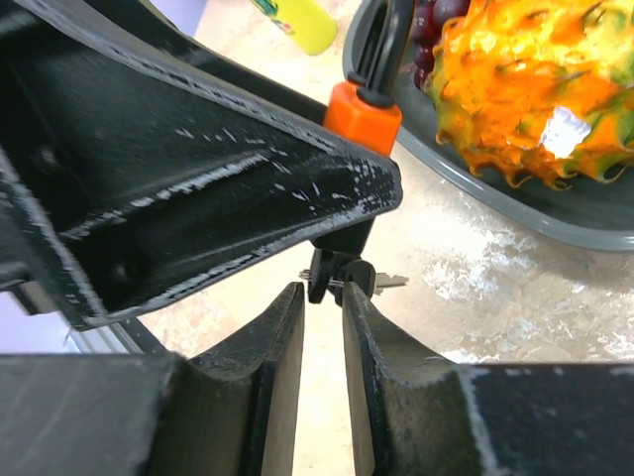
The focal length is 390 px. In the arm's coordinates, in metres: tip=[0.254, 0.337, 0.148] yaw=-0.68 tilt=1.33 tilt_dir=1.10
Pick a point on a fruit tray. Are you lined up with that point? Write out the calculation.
Fruit tray: pixel (590, 215)
Going straight down, the gripper lands at: (321, 290)
Gap right in the picture ≈ 0.082 m
Gap up in the picture ≈ 0.052 m
Picture right, in the arm's axes = (cos(yaw), sin(yaw)) = (cos(-0.68), sin(-0.68)) = (0.778, -0.629)
Picture up, in the arm's axes = (-sin(yaw), cos(yaw)) = (0.629, 0.778)
Move = gap right × picture right + gap up × picture up = 0.082 × (0.778, -0.629) + 0.052 × (0.629, 0.778) = (0.097, -0.011) m
Goal = tip + move = (0.254, 0.337) + (0.097, -0.011) = (0.351, 0.326) m
Distance to move = √(0.097² + (-0.011)²) = 0.098 m
Lined up (within 0.02 m)? 0.098 ≥ 0.02, so no
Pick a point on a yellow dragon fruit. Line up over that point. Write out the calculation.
Yellow dragon fruit: pixel (529, 86)
Going straight down, the gripper lands at: (321, 290)
Gap right in the picture ≈ 0.079 m
Gap up in the picture ≈ 0.078 m
Picture right, in the arm's axes = (cos(yaw), sin(yaw)) = (cos(-0.68), sin(-0.68)) = (0.778, -0.629)
Picture up, in the arm's axes = (-sin(yaw), cos(yaw)) = (0.629, 0.778)
Move = gap right × picture right + gap up × picture up = 0.079 × (0.778, -0.629) + 0.078 × (0.629, 0.778) = (0.111, 0.011) m
Goal = tip + move = (0.254, 0.337) + (0.111, 0.011) = (0.365, 0.348) m
Distance to move = √(0.111² + 0.011²) = 0.112 m
Lined up already (within 0.02 m)? 0.112 ≥ 0.02, so no
